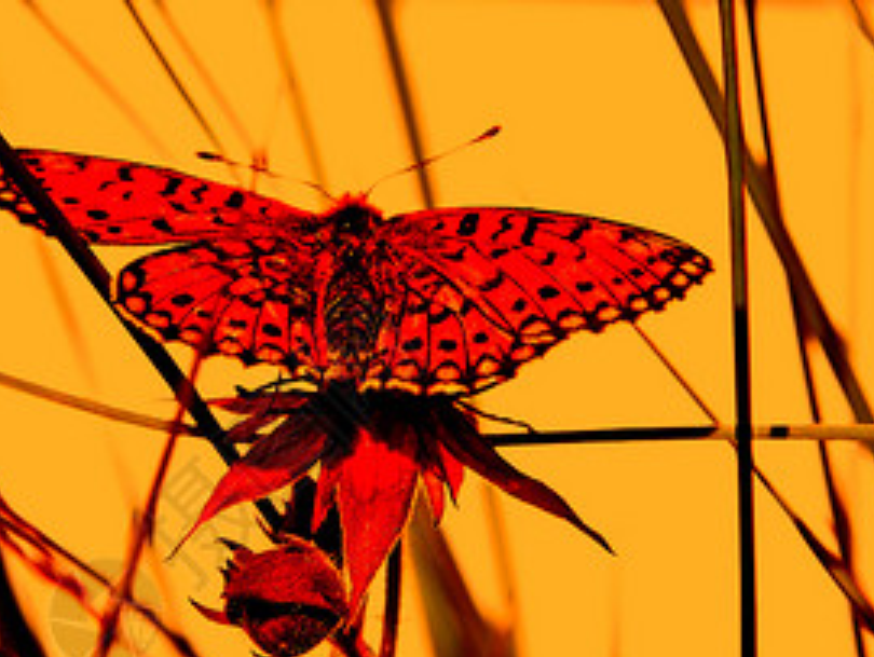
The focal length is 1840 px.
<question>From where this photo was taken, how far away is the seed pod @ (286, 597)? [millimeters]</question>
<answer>about 101 millimeters</answer>
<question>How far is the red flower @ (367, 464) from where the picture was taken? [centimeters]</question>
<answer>about 10.5 centimeters</answer>
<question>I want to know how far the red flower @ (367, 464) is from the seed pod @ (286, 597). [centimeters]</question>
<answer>about 1.0 centimeters</answer>
